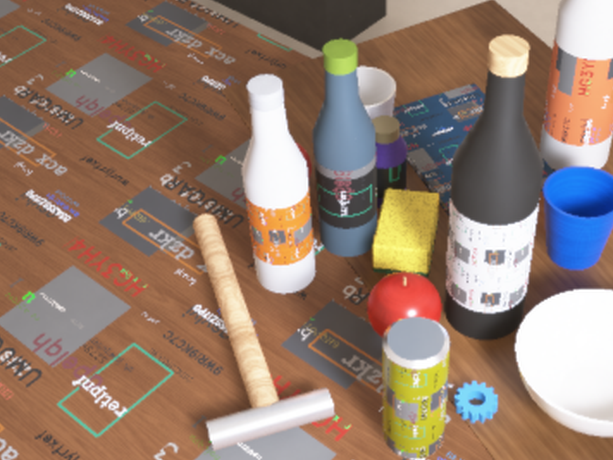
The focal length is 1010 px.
measured distance the bowl @ (603, 362) to the sponge @ (405, 231) (cm)	23.0
the sponge @ (405, 231) camera range (cm)	100.3
est. distance the bottle @ (276, 193) to point (434, 316) (cm)	18.2
